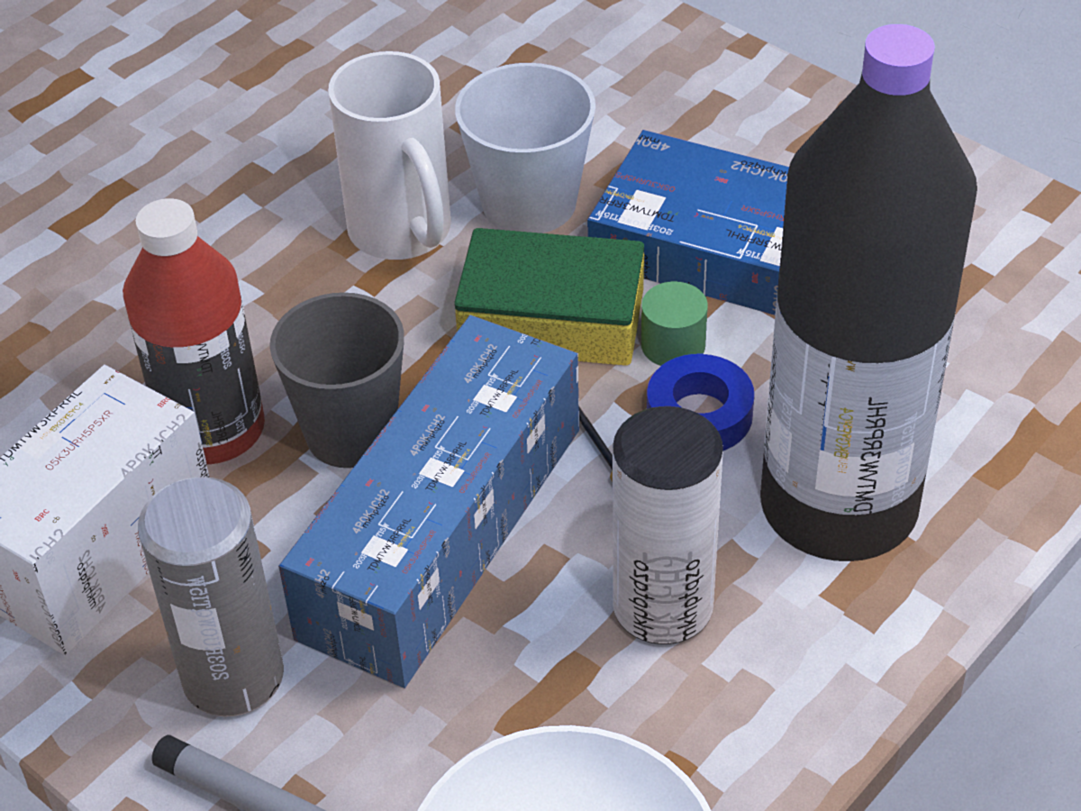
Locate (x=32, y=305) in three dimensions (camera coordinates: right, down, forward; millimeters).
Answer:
(-313, -62, 1212)

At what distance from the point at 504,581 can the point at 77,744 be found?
0.237 metres

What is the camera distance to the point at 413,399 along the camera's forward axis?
1.060m

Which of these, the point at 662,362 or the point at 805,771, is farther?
the point at 662,362

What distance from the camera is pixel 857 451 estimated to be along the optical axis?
3.259 ft

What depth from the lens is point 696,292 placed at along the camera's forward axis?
1.155m

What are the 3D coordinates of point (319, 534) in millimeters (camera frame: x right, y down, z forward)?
(-112, 66, 999)

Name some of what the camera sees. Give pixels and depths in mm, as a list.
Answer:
- cup (521, 123): 1256 mm
- box (86, 503): 999 mm

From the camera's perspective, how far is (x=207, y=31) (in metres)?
1.394

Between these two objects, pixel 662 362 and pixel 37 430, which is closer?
pixel 37 430

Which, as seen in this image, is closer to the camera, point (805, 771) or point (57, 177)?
point (805, 771)

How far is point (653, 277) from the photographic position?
3.958 ft

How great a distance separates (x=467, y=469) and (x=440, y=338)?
0.575 feet

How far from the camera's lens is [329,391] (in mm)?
1052

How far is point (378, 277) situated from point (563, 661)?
31.1 cm

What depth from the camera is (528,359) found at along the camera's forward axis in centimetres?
107.8

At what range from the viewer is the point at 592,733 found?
941 mm

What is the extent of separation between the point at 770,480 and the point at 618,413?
119 millimetres
